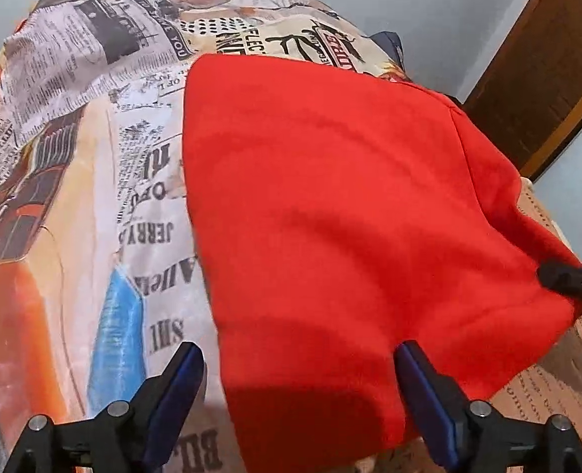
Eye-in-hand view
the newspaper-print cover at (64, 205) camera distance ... 22 cm
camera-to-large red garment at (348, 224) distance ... 14 cm
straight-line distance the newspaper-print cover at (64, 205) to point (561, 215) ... 142 cm
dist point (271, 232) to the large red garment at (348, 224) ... 4 cm
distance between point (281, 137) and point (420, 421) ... 15 cm
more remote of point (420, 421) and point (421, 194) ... point (421, 194)
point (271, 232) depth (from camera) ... 14 cm
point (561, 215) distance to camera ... 86 cm
